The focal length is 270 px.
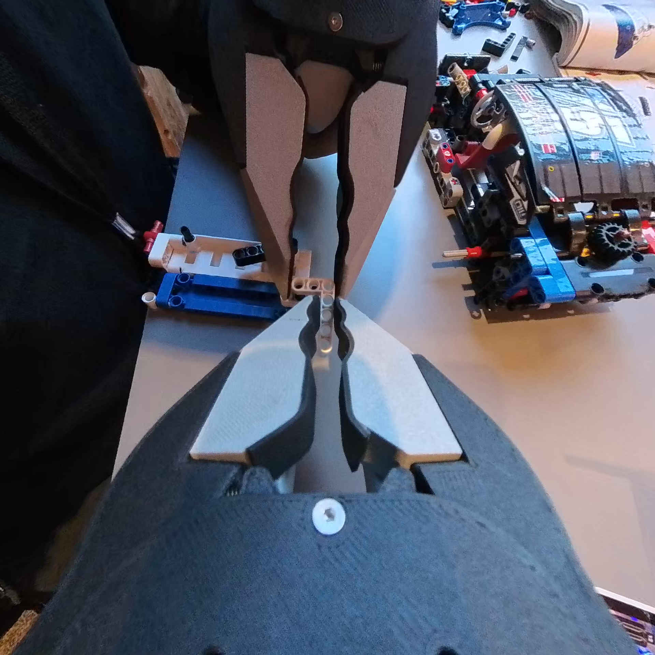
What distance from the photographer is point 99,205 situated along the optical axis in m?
0.141

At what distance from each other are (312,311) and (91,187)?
4.97 inches

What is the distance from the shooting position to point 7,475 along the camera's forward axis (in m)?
0.134

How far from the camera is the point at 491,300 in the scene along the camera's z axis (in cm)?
16.3

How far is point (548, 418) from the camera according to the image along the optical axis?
159 mm

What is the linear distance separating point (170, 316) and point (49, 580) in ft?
0.706

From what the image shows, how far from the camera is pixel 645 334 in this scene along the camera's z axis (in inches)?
7.19

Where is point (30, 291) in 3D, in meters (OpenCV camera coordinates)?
(-0.122, -0.015, 0.113)

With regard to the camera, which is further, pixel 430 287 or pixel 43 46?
pixel 430 287

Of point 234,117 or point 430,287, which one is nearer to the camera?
point 234,117

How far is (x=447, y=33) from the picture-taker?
316 mm

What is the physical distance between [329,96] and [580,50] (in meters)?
0.328

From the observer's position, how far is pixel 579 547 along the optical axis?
0.136 meters

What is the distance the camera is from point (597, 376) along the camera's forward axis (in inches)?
6.69

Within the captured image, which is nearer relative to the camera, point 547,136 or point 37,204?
point 37,204

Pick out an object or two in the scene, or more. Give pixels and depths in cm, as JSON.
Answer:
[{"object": "instruction booklet", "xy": [602, 35], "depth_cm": 26.8}]

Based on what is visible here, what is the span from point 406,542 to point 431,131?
10.75 inches

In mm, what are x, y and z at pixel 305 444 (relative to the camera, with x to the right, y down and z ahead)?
(-6, 34, 79)
